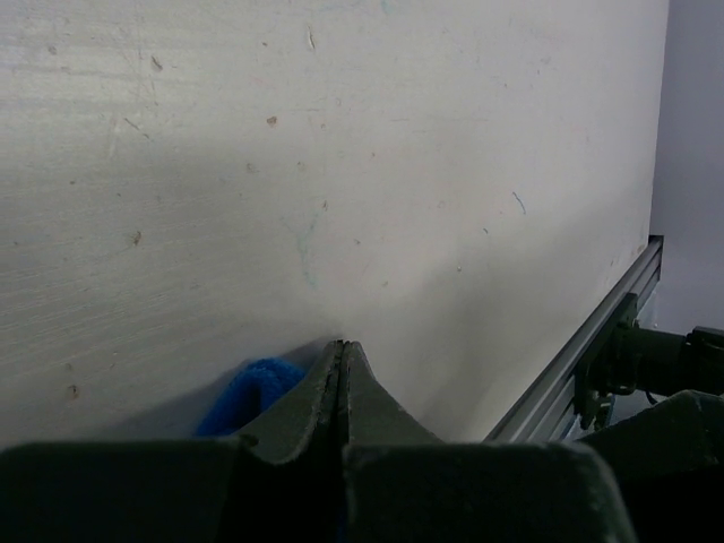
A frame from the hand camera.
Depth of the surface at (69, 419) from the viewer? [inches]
3.8in.
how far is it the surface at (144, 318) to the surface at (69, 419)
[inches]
1.0in.
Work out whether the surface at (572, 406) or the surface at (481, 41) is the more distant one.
The surface at (572, 406).
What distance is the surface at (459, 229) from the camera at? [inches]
8.3in.
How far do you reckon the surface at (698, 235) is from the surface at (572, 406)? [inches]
16.2in.
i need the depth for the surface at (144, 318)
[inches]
4.1in.
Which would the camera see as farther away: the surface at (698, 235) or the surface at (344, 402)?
The surface at (698, 235).
